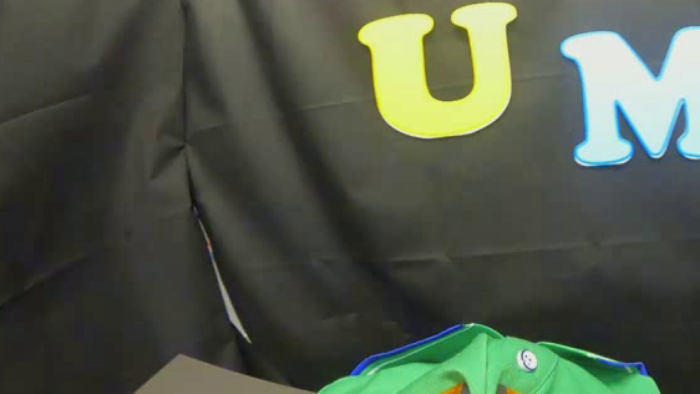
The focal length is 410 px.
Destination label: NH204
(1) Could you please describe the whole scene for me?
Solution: A dark, creased sheet covers the background, with a narrow slit open on the left side. A yellow letter U and a light blue letter M are fixed to it near the top right. At the bottom there is a bright green item with blue edging and a small round white button-like piece, next to the corner of a flat dark object.
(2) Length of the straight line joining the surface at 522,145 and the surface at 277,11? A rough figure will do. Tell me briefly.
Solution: From the surface at 522,145 to the surface at 277,11 it is 65 centimetres.
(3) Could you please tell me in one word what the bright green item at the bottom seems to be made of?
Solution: Fabric
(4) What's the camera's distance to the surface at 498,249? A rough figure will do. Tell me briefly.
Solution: Looking through the camera, the surface at 498,249 is about 77 centimetres away.
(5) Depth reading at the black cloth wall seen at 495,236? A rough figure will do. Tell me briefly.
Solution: The camera is separated from the black cloth wall seen at 495,236 by 77 centimetres.
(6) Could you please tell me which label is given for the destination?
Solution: The destination label is NH204.
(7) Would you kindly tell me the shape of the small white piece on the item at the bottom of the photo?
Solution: The small white piece is round.
